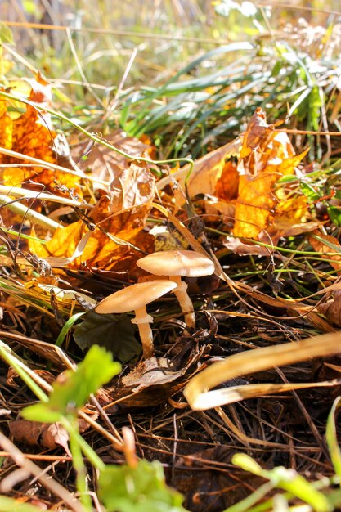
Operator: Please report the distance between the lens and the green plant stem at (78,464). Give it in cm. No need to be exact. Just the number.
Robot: 34
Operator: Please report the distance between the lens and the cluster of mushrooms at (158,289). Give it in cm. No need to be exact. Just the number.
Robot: 45
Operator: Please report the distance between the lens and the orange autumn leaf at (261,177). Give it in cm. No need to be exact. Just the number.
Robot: 55
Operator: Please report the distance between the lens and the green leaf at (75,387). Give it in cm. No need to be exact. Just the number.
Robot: 33
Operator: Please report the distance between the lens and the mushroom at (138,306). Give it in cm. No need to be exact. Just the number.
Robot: 45
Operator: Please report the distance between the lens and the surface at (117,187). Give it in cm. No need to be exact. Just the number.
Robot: 54
